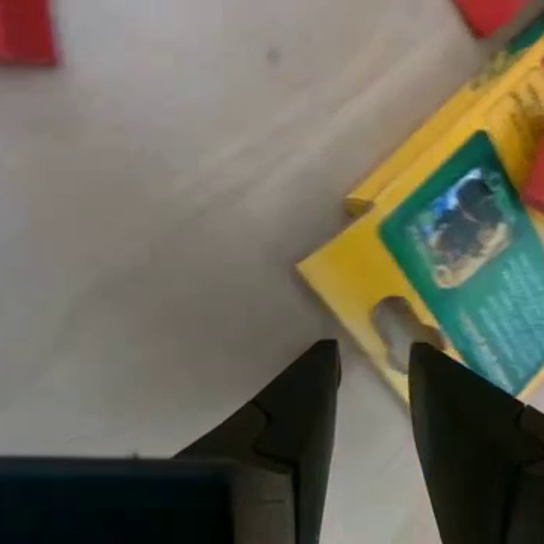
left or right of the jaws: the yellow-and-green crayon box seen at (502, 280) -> right
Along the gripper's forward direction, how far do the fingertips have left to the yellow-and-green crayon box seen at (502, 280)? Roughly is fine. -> approx. 1 cm
